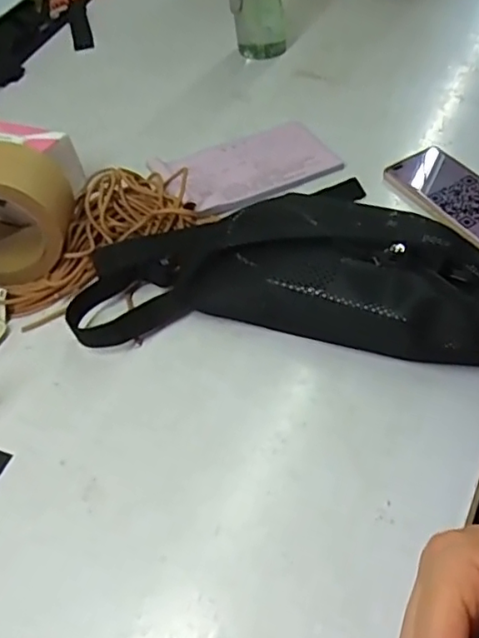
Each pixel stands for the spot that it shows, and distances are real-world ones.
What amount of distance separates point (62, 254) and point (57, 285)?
29 millimetres

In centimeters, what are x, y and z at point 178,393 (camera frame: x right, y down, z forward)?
(-4.6, 5.7, 46.7)

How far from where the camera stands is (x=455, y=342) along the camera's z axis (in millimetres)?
419

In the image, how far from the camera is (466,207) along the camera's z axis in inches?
21.38

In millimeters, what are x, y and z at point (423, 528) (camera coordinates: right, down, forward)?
(120, 135, 373)

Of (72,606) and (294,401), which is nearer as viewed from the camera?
(72,606)

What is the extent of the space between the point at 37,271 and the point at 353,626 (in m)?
0.389

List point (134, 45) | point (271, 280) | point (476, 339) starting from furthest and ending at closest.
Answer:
1. point (134, 45)
2. point (271, 280)
3. point (476, 339)

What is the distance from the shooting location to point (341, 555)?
370 mm

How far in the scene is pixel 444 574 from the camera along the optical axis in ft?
0.815

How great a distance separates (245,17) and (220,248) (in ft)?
1.582

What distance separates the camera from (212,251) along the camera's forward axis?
48.0 cm

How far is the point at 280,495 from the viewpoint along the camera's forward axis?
1.314 feet

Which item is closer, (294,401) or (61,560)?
(61,560)

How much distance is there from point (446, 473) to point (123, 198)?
39.7 cm

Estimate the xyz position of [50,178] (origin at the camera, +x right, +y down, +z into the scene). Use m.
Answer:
(-0.168, -0.127, 0.536)

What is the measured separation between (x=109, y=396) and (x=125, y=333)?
5.6 centimetres

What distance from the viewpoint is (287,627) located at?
0.350 metres

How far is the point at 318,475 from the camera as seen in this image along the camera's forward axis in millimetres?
406

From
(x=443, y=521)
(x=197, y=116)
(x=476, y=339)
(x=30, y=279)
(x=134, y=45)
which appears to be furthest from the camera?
(x=134, y=45)

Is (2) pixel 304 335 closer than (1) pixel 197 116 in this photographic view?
Yes

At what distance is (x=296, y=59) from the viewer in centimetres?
78.0

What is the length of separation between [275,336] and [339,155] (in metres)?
0.264
